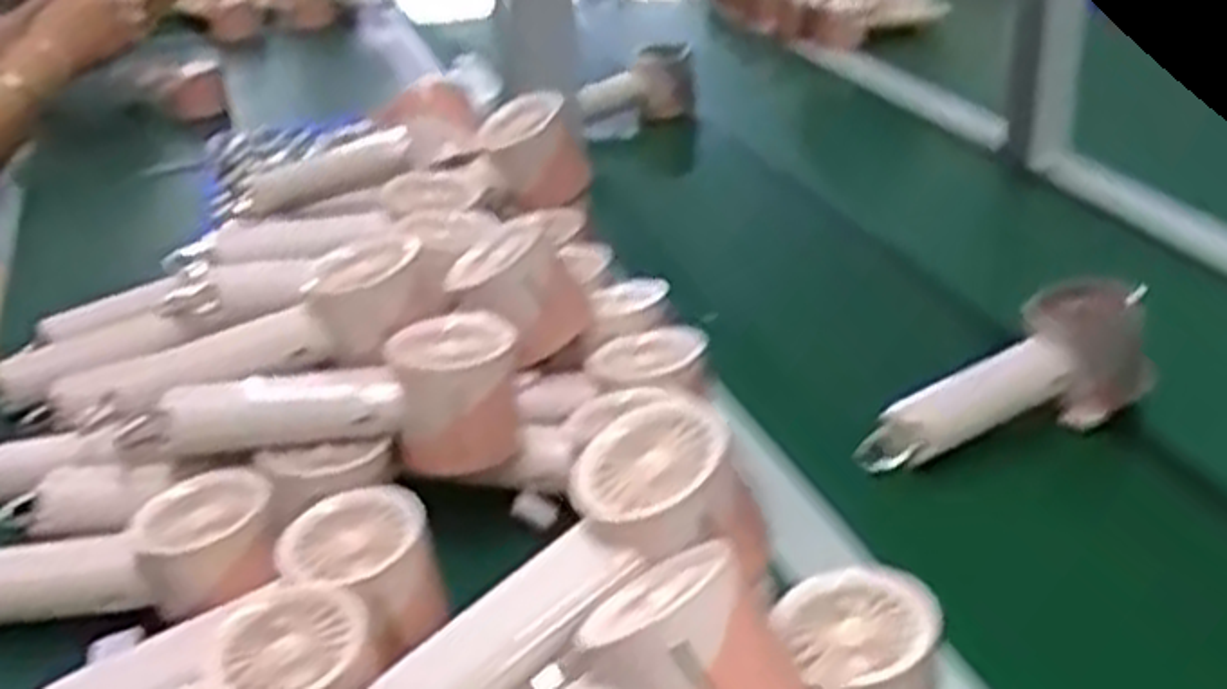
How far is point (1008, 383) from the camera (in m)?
0.71
